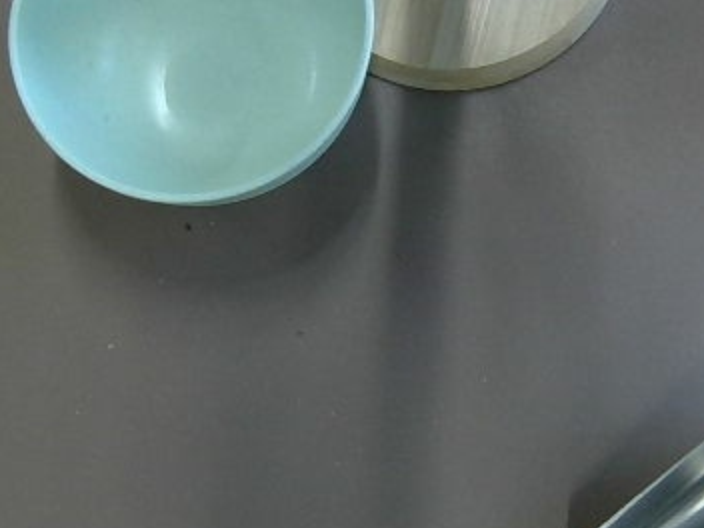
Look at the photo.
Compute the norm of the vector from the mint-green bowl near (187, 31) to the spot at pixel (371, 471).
around 21.9cm
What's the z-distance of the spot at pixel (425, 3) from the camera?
around 42.8cm
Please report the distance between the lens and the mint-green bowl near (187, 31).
around 44.2cm
